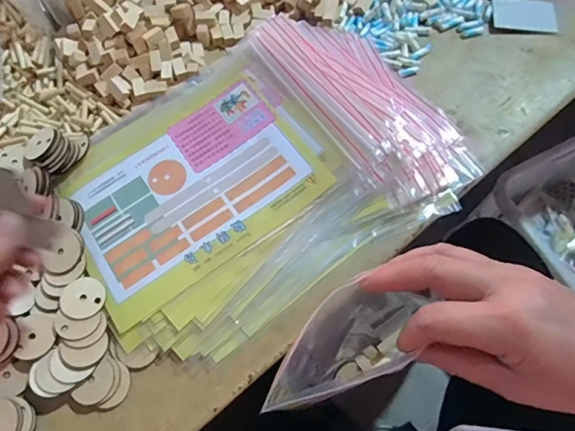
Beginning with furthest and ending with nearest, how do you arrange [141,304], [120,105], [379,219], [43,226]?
[120,105] > [379,219] > [141,304] > [43,226]

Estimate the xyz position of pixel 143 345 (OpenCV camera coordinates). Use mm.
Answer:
(-111, 100, 327)

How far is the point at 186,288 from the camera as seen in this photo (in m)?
0.332

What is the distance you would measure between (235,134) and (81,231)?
155 millimetres

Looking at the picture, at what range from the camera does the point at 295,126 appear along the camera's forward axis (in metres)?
0.372

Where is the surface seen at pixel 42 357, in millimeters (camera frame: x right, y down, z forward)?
(-183, 106, 311)

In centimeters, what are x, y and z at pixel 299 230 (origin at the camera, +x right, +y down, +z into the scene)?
(0.9, 1.2, 35.2)

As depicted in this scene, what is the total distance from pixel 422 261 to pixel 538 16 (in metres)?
0.334

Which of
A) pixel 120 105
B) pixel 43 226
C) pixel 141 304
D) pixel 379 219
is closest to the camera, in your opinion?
pixel 43 226

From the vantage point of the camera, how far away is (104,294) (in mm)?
334

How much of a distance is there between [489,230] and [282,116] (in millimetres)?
422

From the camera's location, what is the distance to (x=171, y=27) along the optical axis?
0.428 meters

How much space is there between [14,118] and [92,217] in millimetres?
140

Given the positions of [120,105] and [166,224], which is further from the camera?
[120,105]

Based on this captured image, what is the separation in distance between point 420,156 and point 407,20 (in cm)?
17.1

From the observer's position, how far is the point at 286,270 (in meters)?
0.347

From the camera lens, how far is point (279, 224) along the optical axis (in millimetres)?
351

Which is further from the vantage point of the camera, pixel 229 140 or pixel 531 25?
pixel 531 25

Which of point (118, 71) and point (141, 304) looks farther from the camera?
point (118, 71)

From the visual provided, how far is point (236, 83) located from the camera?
1.290 feet

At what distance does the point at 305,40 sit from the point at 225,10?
11.7cm

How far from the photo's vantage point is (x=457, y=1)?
46.0 centimetres

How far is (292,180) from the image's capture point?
1.184ft
